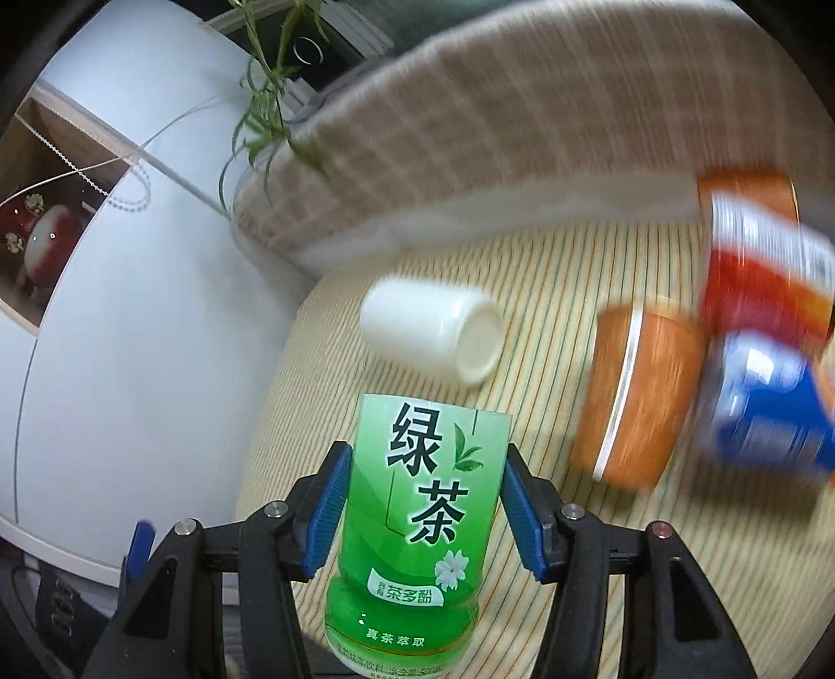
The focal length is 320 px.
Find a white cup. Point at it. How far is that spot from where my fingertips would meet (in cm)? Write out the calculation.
Where the fingertips would meet: pixel (424, 452), depth: about 12.9 cm
White cup: pixel (442, 331), depth: about 20.3 cm
Forward = object depth - fingertip depth = 20.3 - 12.9 = 7.4 cm
Right of the fingertips: about 1.2 cm
Down from the fingertips: about -5.7 cm
Straight-line distance = sqrt(forward^2 + right^2 + down^2) = sqrt(7.4^2 + 1.2^2 + (-5.7)^2) = 9.4 cm
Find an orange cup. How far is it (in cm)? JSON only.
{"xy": [651, 350], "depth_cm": 12.1}
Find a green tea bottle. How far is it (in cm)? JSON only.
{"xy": [401, 613], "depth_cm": 8.4}
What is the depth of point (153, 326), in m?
0.35
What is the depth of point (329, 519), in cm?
8.5
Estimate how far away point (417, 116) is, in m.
0.20
